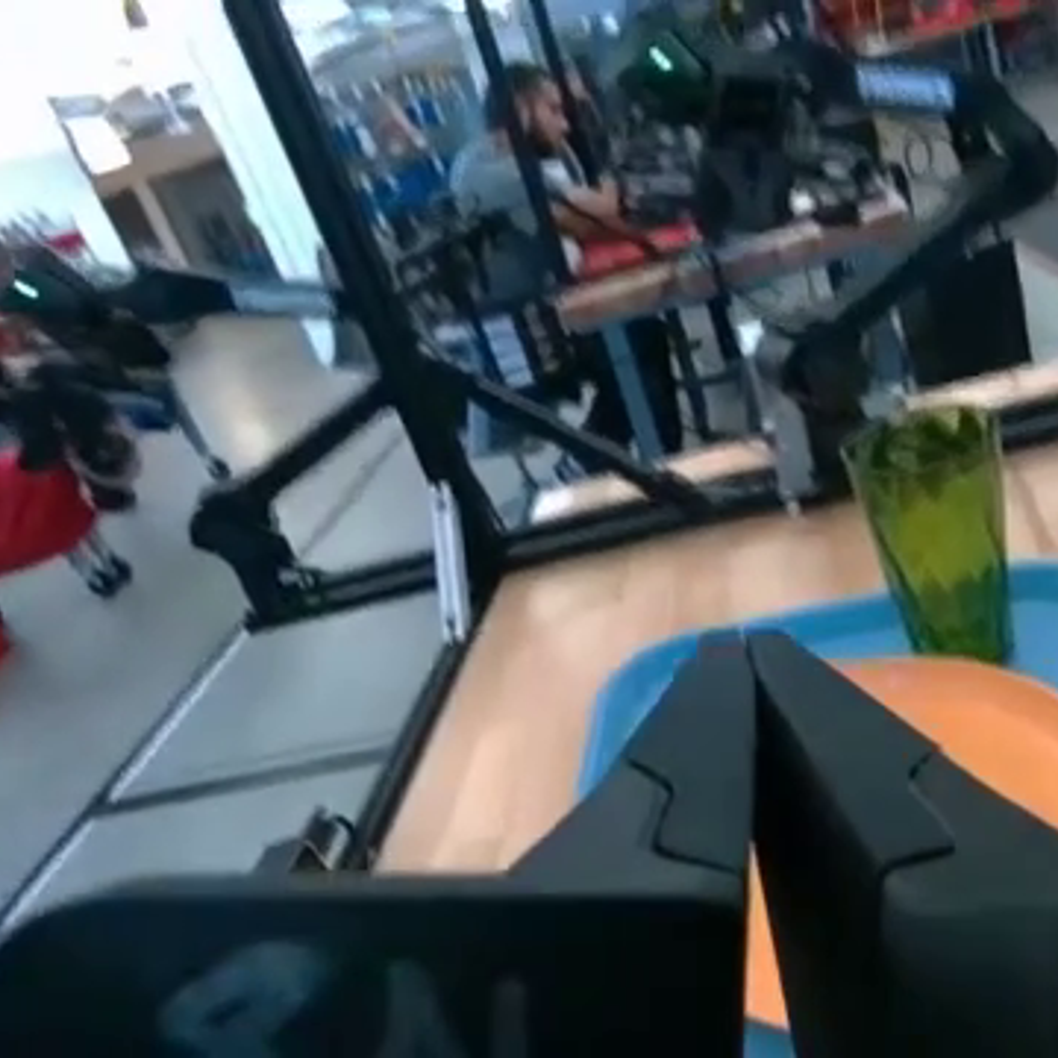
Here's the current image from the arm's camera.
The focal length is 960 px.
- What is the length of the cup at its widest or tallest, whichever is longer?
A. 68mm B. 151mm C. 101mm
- B.
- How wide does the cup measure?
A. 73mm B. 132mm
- A.
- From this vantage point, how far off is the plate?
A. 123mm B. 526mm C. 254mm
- B.
